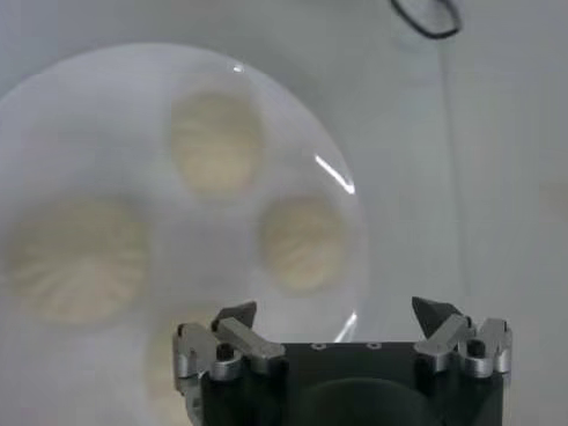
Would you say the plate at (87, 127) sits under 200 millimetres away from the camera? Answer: No
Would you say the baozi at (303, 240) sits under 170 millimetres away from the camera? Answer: No
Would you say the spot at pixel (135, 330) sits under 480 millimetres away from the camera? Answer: Yes
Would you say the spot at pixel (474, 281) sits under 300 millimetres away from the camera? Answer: No
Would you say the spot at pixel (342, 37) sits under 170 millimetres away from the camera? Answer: No
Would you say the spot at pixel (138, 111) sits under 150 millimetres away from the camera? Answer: No
